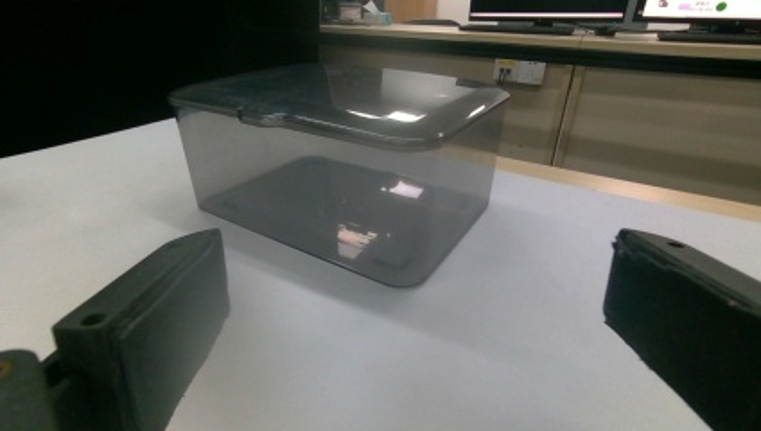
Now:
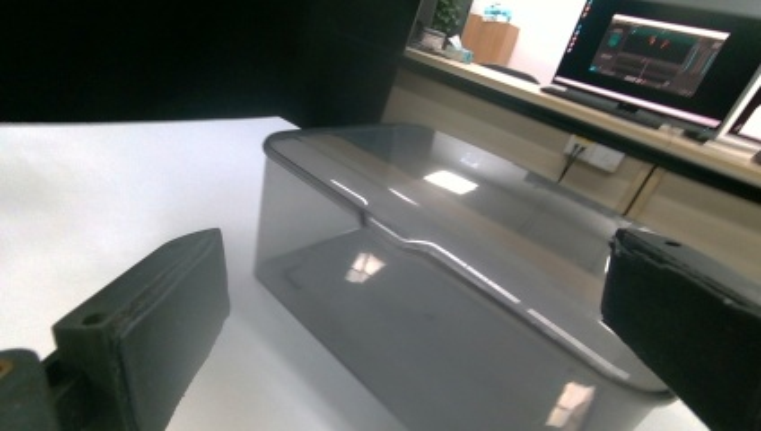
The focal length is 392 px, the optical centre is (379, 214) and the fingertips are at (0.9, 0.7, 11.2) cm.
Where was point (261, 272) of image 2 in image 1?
[204, 204]
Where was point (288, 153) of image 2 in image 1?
[186, 97]
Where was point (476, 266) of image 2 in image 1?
[314, 117]
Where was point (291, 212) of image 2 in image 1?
[218, 153]
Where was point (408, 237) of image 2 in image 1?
[267, 115]
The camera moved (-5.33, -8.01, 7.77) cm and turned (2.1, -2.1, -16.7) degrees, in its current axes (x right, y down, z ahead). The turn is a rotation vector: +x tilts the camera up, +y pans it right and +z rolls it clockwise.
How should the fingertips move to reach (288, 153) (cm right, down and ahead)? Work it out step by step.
Same point in image 1: (186, 97)
Lens distortion: small
Corrected for the turn = (186, 97) rotated by (-2.1, 2.1, 16.7) degrees = (244, 67)
Disparity in y = 67 - 153 = -86 px
Pixels from centre = 67 - 214 = -147 px
Depth = (focal length · move down - pixels from centre · move ahead) / disparity = (392 · (-8.01) - (-147) · 7.77) / (-86) = (-3139.92 - (-1142.19)) / (-86) = -1997.73 / (-86) = 23.2 cm
Right of the camera = (x - centre x) · depth / focal length = (288 - 379) · 23.2 / 392 = -5.4 cm
Down from the camera = (y - centre y) · depth / focal length = (153 - 214) · 23.2 / 392 = -3.6 cm
From the fingertips = (right, down, depth) - fingertips = (-5.4, -3.6, 23.2) - (0.9, 0.7, 11.2) = (-6.3, -4.3, 12.0) cm
Between the fingers? no
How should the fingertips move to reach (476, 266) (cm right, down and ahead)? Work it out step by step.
Same point in image 1: (314, 117)
Lens distortion: small
Corrected for the turn = (314, 117) rotated by (-2.1, 2.1, 16.7) degrees = (357, 120)
Disparity in y = 120 - 266 = -146 px
Pixels from centre = 120 - 214 = -94 px
Depth = (focal length · move down - pixels from centre · move ahead) / disparity = (392 · (-8.01) - (-94) · 7.77) / (-146) = (-3139.92 - (-730.38)) / (-146) = -2409.54 / (-146) = 16.5 cm
Right of the camera = (x - centre x) · depth / focal length = (476 - 379) · 16.5 / 392 = 4.1 cm
Down from the camera = (y - centre y) · depth / focal length = (266 - 214) · 16.5 / 392 = 2.2 cm
From the fingertips = (right, down, depth) - fingertips = (4.1, 2.2, 16.5) - (0.9, 0.7, 11.2) = (3.2, 1.5, 5.3) cm
Between the fingers? no
